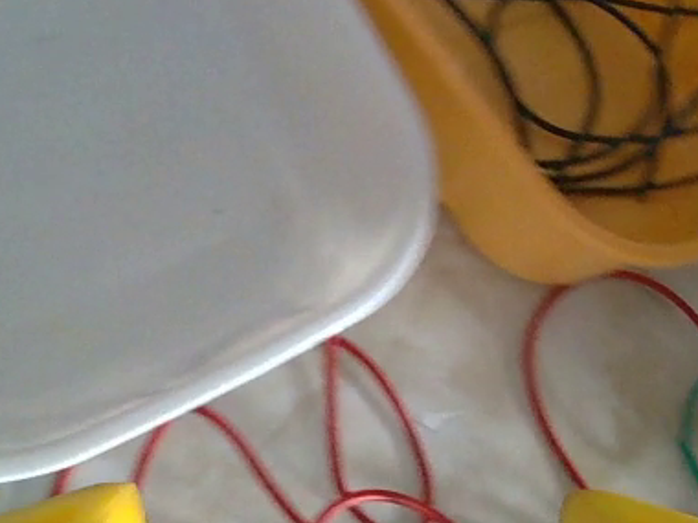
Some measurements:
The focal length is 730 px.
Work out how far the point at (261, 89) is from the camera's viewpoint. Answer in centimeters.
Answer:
25.4 cm
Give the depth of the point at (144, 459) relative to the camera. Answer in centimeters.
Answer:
21.3 cm
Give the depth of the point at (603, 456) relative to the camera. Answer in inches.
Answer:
10.3 in
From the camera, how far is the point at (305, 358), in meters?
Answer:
0.239 m
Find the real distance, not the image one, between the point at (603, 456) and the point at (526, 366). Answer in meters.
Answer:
0.043 m
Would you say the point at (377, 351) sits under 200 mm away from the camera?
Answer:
no
